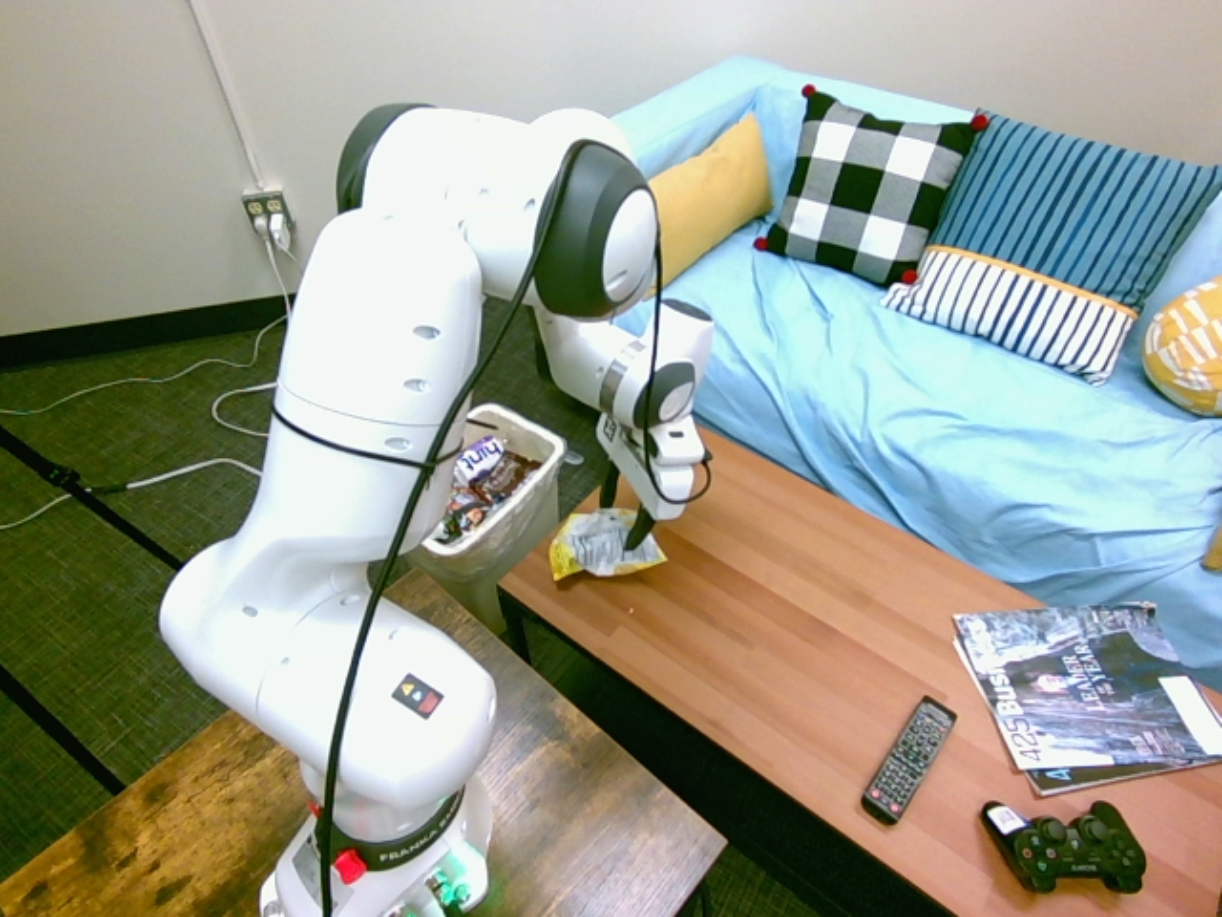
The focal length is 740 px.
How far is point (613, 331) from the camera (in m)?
0.852
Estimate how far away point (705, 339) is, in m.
0.882
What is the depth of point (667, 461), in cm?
90.7
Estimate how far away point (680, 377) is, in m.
0.829
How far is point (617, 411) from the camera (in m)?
0.842
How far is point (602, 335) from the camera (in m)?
0.844
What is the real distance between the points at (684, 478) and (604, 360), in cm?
19.4
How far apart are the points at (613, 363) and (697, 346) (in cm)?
11.5
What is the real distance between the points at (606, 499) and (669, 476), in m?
0.190
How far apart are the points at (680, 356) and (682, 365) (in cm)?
1.4
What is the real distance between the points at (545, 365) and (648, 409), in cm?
13.6
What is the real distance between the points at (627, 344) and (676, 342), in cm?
5.8
